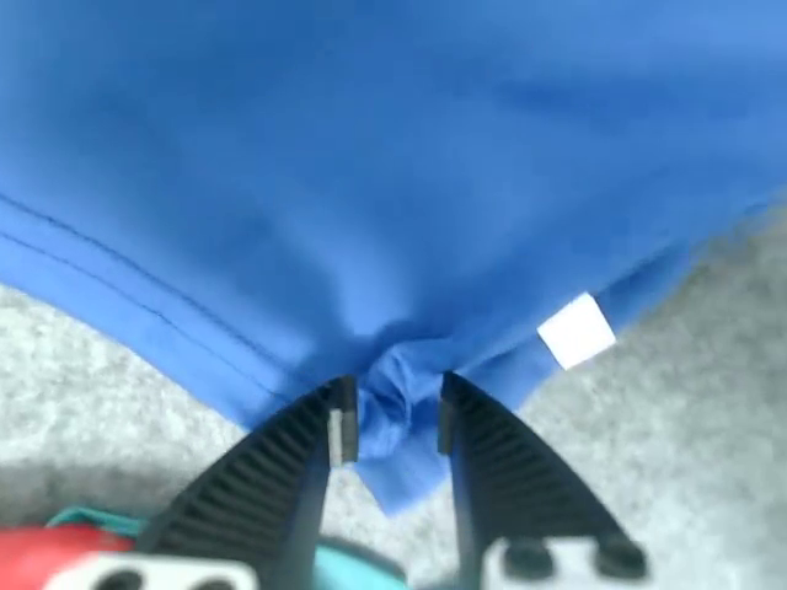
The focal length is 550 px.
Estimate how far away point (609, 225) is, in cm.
12.5
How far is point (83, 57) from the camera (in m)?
0.110
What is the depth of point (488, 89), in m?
0.119
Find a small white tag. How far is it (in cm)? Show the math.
Pixel: (578, 332)
Endpoints: (551, 350), (603, 315)
Size in the image = sqrt((603 - 551)**2 + (350 - 315)**2) = 63 px
True size ~ 1.4 cm
Distance from the camera = focal length * true size / size in the image = 550 * 1.4 / 63 = 12.2 cm
